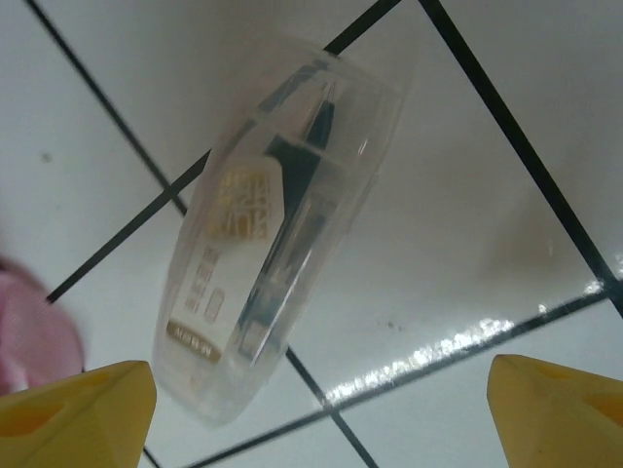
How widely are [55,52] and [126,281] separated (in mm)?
87

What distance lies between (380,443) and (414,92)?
0.122 metres

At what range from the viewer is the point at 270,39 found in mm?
113

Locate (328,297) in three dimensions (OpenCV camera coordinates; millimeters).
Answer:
(6, 20, 132)

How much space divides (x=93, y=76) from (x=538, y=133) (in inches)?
5.62

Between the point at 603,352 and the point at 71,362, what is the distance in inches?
8.17

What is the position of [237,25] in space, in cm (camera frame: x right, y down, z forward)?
(-2.2, -6.4, 11.5)

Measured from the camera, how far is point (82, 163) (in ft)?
0.473

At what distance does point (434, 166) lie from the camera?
0.111 m

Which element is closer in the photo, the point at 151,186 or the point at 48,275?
the point at 151,186

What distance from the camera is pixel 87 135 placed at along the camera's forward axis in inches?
5.52

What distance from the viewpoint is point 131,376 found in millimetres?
84

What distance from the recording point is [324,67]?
11.1 centimetres

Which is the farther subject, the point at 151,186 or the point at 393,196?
the point at 151,186

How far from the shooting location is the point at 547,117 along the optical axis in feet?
0.327

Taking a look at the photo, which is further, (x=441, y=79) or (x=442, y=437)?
(x=442, y=437)

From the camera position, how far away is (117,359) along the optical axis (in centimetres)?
16.9
